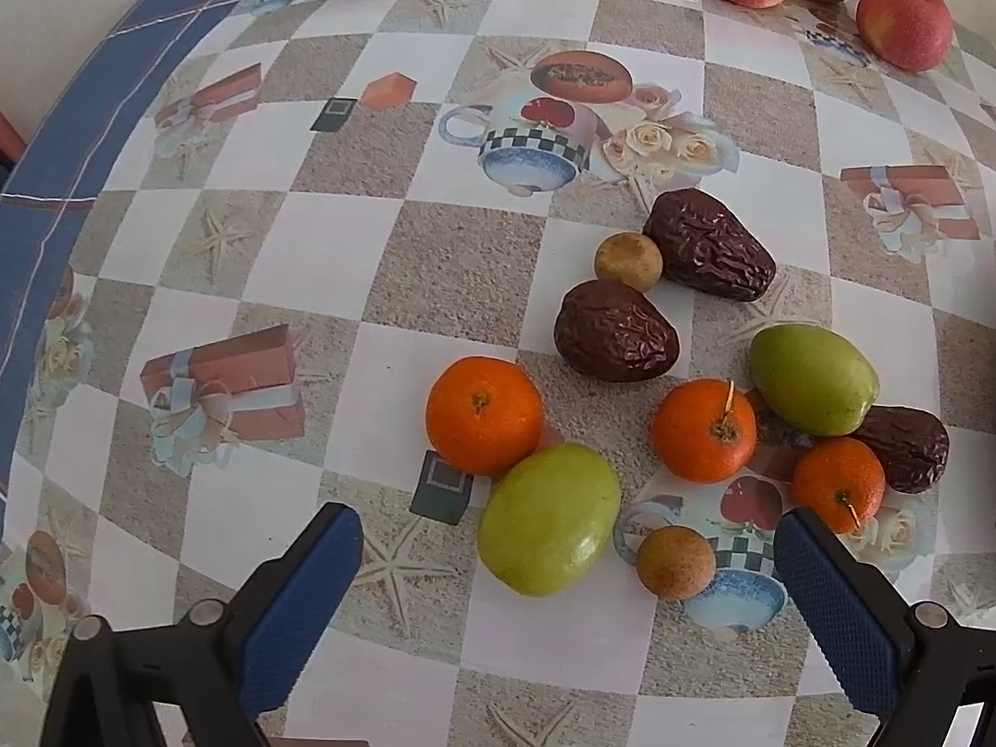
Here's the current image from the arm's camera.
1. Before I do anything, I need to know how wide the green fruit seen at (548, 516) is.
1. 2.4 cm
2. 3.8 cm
2. 3.8 cm
